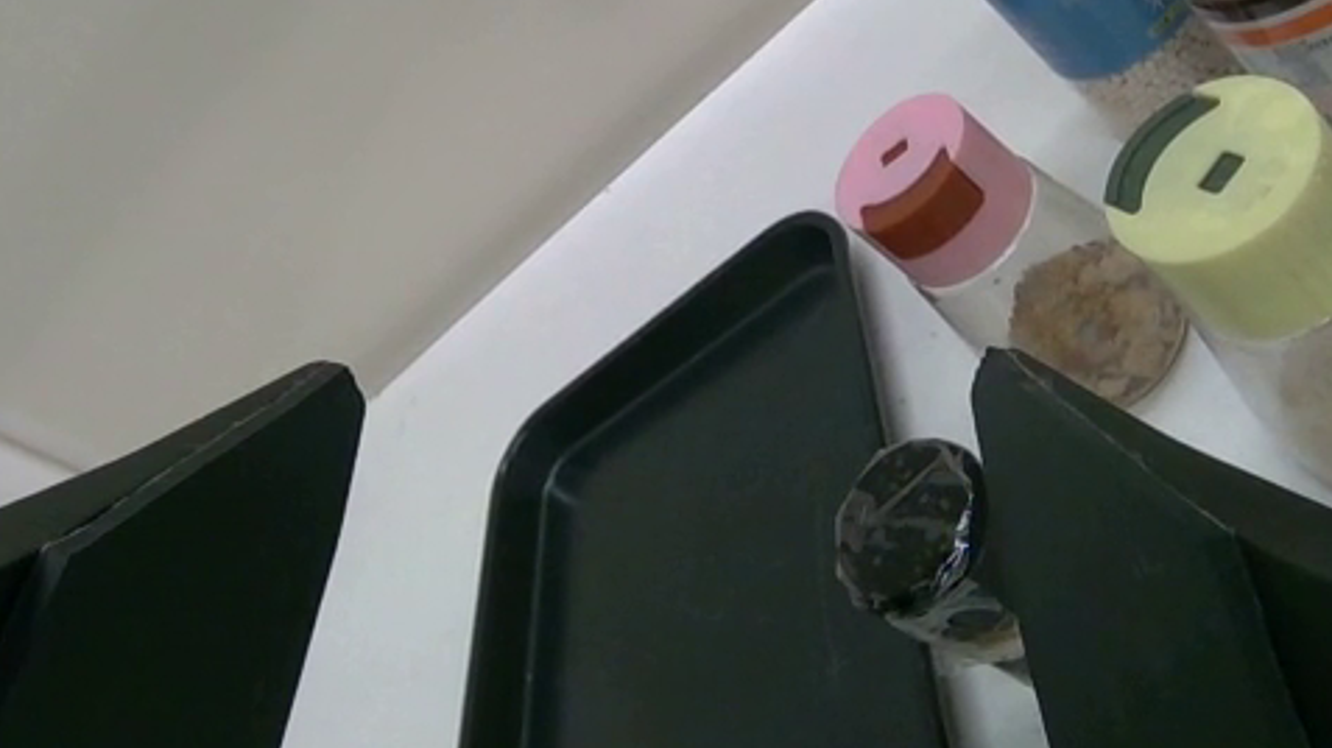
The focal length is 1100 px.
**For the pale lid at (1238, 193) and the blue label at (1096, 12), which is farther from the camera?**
blue label

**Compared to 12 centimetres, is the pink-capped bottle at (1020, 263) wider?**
No

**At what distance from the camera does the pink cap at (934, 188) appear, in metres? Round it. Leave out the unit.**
0.29

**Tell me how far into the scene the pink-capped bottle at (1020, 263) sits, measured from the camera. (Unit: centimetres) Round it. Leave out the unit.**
30

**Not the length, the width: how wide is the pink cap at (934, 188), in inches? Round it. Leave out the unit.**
2

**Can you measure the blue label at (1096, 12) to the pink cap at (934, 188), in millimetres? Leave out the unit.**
100

